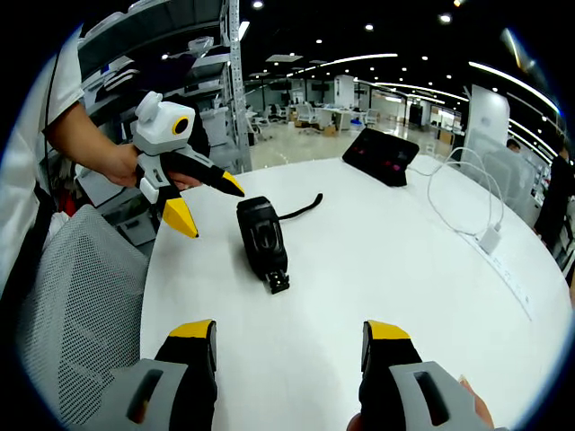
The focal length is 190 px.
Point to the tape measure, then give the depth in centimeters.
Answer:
[262,235], 20.6 centimeters

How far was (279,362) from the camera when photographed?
151mm

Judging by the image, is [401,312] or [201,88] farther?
[201,88]

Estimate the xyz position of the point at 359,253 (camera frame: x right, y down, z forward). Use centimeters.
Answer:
(10.0, 3.7, 26.1)

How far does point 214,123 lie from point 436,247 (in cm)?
119.2

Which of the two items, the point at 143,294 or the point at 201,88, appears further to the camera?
the point at 201,88

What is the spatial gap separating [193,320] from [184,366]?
16.0cm

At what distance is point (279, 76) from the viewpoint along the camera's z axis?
14.287 ft

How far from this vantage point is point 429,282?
0.679 ft

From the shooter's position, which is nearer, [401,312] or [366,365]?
[366,365]

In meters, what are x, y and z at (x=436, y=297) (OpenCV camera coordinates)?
(0.195, 0.093, 0.187)

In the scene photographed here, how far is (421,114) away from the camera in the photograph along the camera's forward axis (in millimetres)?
3823

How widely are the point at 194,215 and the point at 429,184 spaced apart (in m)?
0.629

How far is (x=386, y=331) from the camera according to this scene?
3.13 inches

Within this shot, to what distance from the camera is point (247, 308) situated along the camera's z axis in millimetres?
202

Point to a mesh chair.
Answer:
[73,297]

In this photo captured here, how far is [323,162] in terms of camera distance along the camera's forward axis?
555 mm

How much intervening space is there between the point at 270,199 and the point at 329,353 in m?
0.306

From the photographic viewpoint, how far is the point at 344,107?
4342mm
